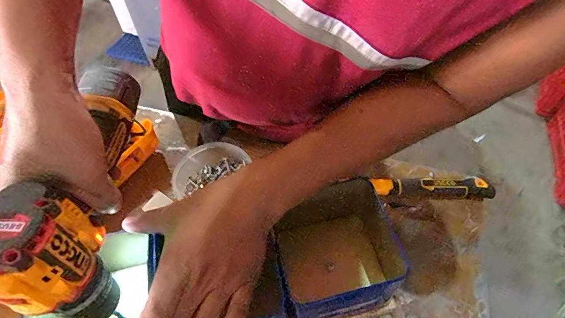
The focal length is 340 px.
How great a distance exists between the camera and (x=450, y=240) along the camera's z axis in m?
0.508

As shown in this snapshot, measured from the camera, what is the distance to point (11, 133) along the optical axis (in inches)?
9.65

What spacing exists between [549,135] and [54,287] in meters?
2.054

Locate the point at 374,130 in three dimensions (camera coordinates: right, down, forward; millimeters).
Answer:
(94, -29, 344)

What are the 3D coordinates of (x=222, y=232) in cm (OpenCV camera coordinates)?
(-5.0, 6.2, 28.8)

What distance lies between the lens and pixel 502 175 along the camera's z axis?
154.9 centimetres

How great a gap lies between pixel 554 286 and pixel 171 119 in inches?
58.58

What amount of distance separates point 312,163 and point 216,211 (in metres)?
0.104

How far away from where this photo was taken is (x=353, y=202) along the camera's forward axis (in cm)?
41.2

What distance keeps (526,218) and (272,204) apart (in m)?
1.579

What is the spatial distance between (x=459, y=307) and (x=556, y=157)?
1566 millimetres

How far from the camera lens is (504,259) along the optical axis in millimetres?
1376

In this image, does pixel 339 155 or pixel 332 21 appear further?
pixel 339 155

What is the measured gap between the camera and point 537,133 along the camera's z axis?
64.77 inches

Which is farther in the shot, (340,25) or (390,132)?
(390,132)

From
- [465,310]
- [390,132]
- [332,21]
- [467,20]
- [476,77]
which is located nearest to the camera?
[467,20]

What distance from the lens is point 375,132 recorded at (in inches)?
13.56

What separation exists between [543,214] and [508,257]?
0.271 m

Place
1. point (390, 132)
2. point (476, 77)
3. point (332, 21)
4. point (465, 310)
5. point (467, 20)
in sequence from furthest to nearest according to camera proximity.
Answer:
point (465, 310)
point (390, 132)
point (476, 77)
point (332, 21)
point (467, 20)

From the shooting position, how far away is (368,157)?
13.95 inches

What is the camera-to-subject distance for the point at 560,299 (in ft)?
3.935

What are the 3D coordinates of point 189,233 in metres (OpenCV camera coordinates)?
(-0.076, 0.061, 0.281)

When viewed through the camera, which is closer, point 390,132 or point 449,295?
point 390,132
